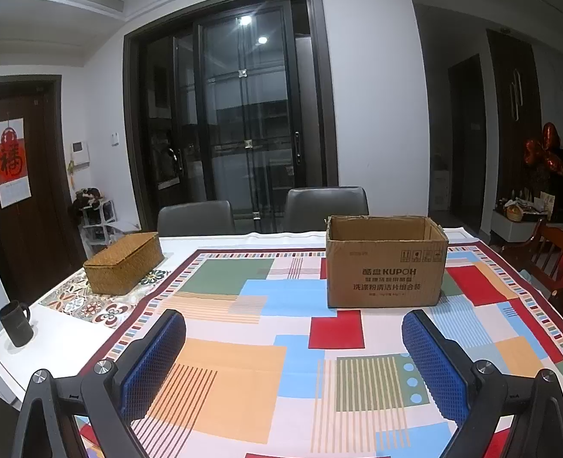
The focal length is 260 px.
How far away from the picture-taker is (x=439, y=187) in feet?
10.67

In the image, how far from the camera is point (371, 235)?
0.59 m

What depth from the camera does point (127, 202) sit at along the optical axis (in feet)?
6.45

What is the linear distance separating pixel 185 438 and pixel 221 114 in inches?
72.41

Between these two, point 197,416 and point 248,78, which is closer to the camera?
point 197,416

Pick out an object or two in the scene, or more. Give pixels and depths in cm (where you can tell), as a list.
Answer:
- woven lidded basket (123, 262): 63.8 cm
- open brown cardboard box (386, 270): 45.9 cm
- colourful patchwork cloth (253, 331): 47.6 cm
- dark mug (16, 324)

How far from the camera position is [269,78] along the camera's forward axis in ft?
5.15

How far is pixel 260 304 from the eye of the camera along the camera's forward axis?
55.8 centimetres

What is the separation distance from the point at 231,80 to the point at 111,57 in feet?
3.93

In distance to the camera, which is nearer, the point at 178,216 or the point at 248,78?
the point at 178,216

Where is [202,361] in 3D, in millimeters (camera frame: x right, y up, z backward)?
(-140, -227, -404)

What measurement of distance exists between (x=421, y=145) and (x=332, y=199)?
2.560ft

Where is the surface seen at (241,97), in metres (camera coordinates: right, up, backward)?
(-0.278, 0.903, -1.646)

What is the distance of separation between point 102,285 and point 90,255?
1.85 meters

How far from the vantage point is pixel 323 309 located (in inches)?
20.34

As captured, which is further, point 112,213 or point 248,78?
point 112,213

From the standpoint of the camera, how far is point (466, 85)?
2.35 meters

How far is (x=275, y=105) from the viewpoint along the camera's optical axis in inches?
64.04
